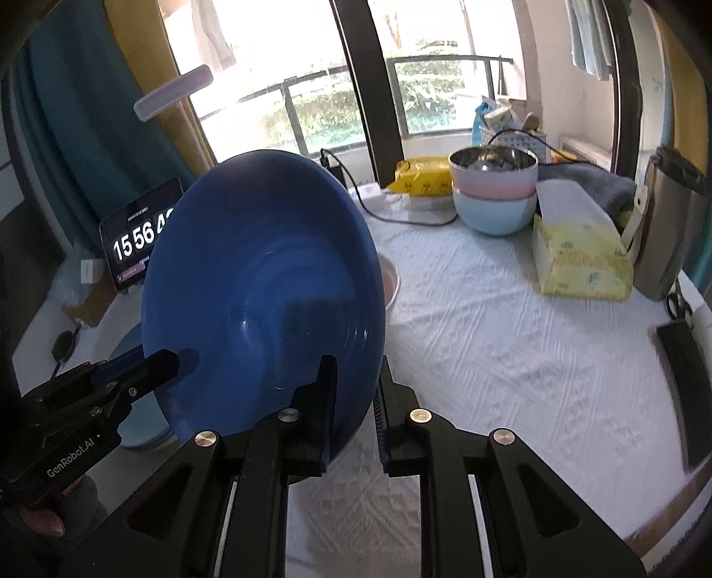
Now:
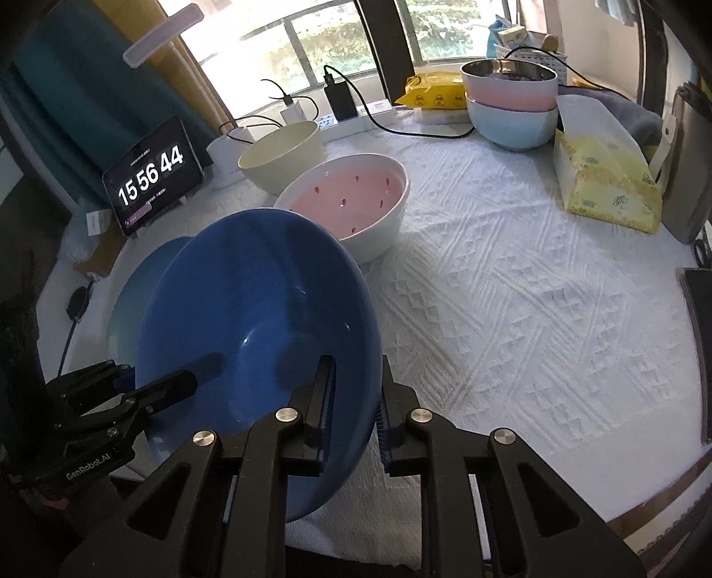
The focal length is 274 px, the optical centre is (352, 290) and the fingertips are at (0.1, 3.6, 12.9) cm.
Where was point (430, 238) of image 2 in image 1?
[416, 330]
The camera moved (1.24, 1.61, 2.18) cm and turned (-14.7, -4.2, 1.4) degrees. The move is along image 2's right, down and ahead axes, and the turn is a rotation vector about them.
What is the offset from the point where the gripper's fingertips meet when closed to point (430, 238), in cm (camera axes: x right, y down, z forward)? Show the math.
Match in image 1: (416, 330)
Lens distortion: too large to triangulate
Depth ≈ 23.0 cm
Right of the camera ≈ 6.8 cm
Down from the camera ≈ -4.5 cm
Offset = (right, down, depth) - fingertips = (6.8, -4.5, 23.0) - (0.1, 3.6, 12.9) = (6.7, -8.1, 10.1) cm
Would the fingertips close on that exact spot? no
